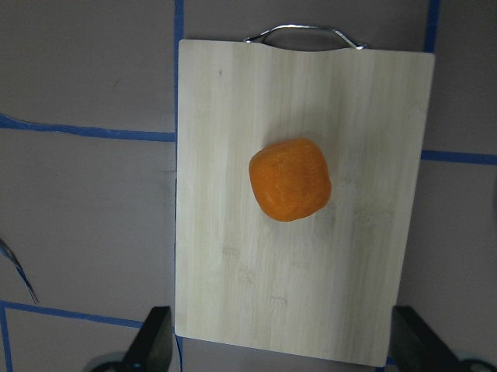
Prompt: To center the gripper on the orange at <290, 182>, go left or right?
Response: right

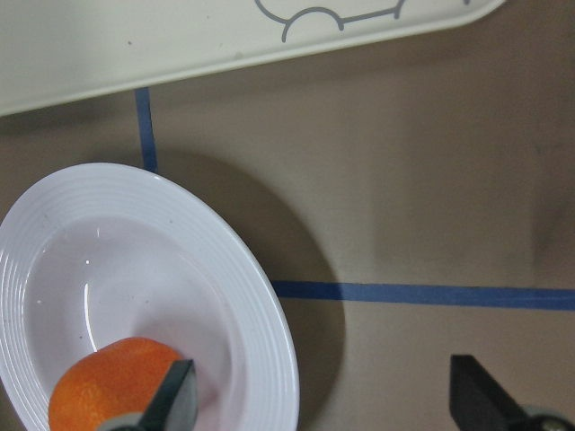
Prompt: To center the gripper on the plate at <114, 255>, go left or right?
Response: left

